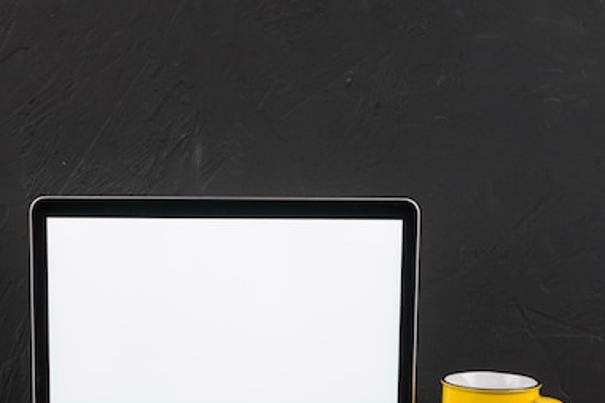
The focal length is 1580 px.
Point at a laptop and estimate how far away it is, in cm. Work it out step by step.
Location: (225, 365)
Edges: (34, 368), (413, 362)
Size in pixels = √((413 − 34)² + (368 − 362)²) = 379 px
Real size ≈ 30.0 cm
Distance = focal length × real size ÷ size in pixels = 1580 × 30.0 ÷ 379 = 125.1 cm
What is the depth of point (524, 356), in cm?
132.7
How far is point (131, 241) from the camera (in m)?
1.25
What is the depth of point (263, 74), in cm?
130.1
